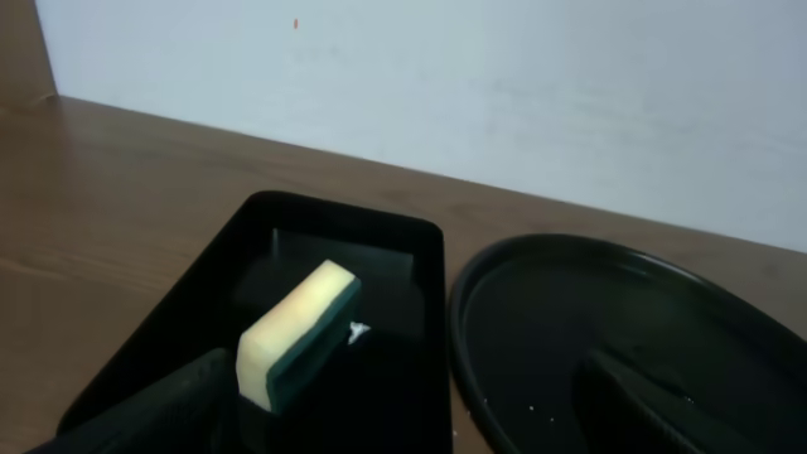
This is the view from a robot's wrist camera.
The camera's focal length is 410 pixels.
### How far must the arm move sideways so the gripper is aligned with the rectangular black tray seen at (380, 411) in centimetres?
1.7cm left

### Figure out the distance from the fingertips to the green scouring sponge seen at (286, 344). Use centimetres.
approx. 15.9cm

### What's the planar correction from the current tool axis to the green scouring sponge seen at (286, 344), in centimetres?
6.8cm left and 9.2cm down

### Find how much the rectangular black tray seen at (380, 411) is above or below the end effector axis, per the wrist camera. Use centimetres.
15.5cm down

